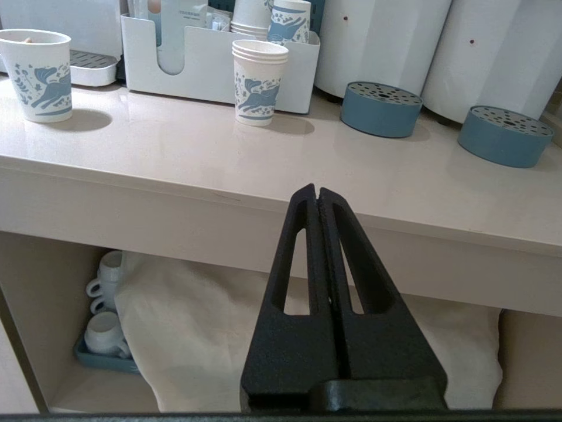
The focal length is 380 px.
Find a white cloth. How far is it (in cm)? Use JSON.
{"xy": [188, 302], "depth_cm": 67.9}
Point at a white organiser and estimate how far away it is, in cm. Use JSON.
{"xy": [204, 81], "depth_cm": 56.5}
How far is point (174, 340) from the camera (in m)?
0.672
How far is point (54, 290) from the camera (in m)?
0.624
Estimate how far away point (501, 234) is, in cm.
38.2
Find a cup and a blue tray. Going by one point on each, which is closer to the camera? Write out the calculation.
Cup: pixel (38, 59), depth ≈ 40.2 cm
Blue tray: pixel (95, 361), depth ≈ 71.7 cm
Depths: 40.2 < 71.7
Closer: cup
